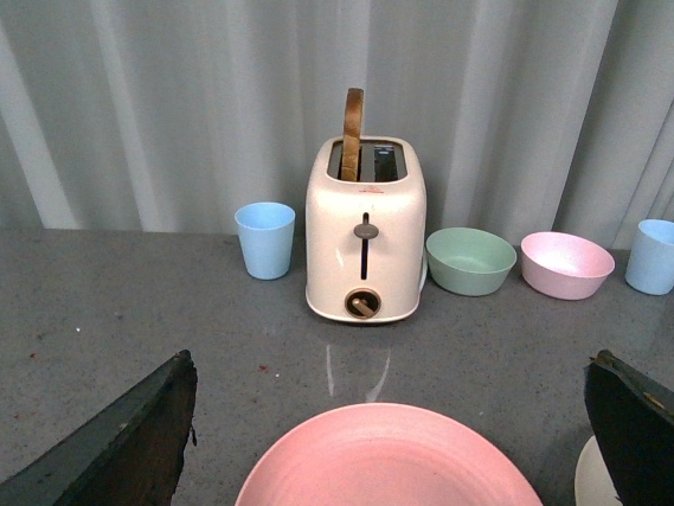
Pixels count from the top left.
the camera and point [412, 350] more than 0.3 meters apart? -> yep
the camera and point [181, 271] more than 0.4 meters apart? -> yep
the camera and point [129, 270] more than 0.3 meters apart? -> yep
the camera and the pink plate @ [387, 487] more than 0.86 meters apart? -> nope
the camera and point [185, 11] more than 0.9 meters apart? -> nope
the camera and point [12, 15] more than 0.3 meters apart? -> yep
